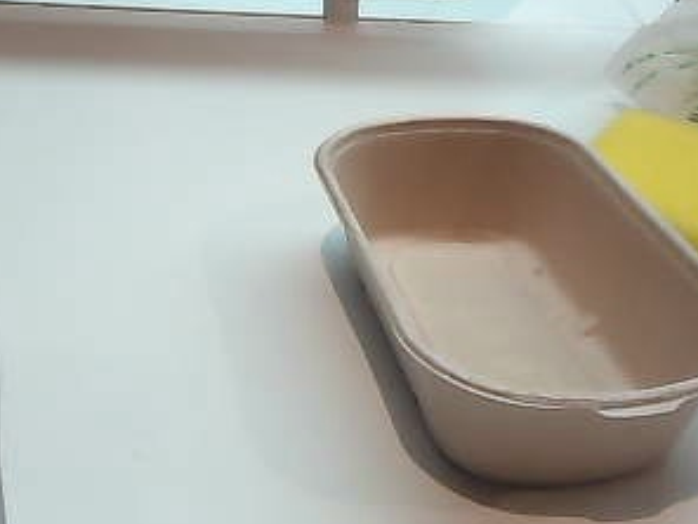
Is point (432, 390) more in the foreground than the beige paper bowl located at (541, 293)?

yes

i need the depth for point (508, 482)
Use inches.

13.4 inches

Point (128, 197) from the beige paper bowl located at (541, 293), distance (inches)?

7.6 inches

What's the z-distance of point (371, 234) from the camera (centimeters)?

45.5 centimeters

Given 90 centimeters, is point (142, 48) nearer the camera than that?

yes

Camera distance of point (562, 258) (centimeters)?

43.9 centimeters

